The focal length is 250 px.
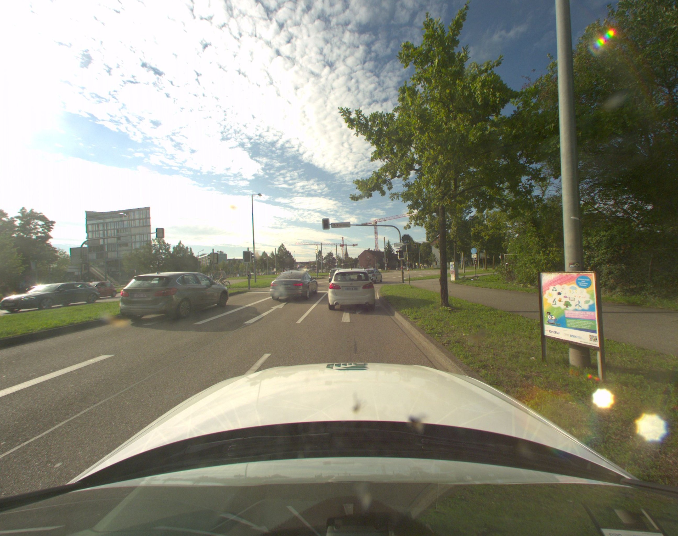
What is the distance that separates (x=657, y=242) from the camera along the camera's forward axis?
674 cm

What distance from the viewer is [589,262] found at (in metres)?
8.59

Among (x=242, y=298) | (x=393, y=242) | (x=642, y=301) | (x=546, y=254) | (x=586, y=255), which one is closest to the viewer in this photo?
(x=642, y=301)

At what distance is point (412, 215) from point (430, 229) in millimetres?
23796

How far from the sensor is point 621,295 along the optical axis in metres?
7.27

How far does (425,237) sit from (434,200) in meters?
27.3

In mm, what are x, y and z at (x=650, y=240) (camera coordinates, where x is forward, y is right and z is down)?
(6761, 8170, -688)

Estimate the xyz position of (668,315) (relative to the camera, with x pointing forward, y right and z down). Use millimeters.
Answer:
(5441, 6973, 1037)

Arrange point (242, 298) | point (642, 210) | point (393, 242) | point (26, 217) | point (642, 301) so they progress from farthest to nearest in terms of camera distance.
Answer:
1. point (26, 217)
2. point (393, 242)
3. point (242, 298)
4. point (642, 210)
5. point (642, 301)

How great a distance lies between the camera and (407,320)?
669 centimetres

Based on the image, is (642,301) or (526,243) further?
(526,243)

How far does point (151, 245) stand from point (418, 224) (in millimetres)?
80455

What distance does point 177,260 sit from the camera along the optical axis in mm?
70213

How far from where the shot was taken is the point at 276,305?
11333 mm

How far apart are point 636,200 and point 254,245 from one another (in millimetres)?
26559

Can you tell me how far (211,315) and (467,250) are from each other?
107ft

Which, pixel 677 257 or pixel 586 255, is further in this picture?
pixel 586 255

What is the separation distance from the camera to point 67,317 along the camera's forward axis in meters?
8.20

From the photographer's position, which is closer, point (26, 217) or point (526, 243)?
point (526, 243)

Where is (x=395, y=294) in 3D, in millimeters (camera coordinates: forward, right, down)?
(12181, 2477, 1337)

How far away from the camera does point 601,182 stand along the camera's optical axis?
743 cm

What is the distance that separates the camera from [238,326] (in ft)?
23.1

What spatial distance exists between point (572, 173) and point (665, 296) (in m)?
6.48
